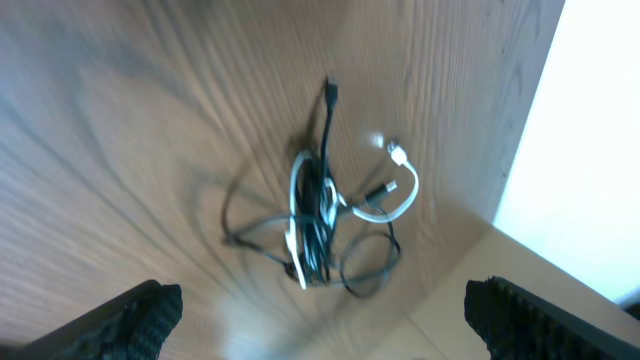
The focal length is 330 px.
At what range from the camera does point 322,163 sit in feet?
1.030

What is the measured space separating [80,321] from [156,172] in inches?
6.79

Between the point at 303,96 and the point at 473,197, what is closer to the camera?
the point at 303,96

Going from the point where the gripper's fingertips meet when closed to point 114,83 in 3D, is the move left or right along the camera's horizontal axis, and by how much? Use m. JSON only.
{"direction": "left", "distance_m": 0.115}

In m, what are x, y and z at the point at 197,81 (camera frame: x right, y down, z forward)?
(-0.080, -0.063, 0.207)

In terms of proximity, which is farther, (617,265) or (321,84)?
(617,265)

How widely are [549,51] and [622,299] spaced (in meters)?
0.725

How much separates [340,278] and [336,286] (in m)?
0.017

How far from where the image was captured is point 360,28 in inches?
10.50

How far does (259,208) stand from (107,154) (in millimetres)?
139

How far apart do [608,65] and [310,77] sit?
1.720 ft

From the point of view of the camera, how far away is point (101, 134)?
188mm

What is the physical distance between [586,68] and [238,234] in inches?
23.91

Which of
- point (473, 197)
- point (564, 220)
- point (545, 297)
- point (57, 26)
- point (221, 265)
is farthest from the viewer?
point (545, 297)

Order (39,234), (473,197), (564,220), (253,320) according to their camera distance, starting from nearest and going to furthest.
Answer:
(39,234) < (253,320) < (473,197) < (564,220)

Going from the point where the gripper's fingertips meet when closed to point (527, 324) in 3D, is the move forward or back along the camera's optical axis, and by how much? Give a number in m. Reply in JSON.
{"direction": "back", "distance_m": 0.023}

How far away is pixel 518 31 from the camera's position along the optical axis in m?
0.440

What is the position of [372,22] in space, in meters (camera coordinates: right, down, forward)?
(0.042, -0.133, 0.272)

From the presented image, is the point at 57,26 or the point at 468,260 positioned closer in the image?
the point at 57,26

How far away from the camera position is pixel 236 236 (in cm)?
30.8

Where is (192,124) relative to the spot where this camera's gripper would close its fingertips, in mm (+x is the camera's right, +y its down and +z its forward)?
(-88, -72, 125)

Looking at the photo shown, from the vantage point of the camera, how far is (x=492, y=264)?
983 millimetres

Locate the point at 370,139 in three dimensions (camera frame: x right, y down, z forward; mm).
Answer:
(53, -45, 359)

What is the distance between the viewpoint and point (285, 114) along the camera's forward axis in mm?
266

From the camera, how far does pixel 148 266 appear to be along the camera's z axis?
0.856 feet

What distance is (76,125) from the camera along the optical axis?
17.8 centimetres

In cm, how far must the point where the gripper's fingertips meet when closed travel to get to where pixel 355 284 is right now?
49.8
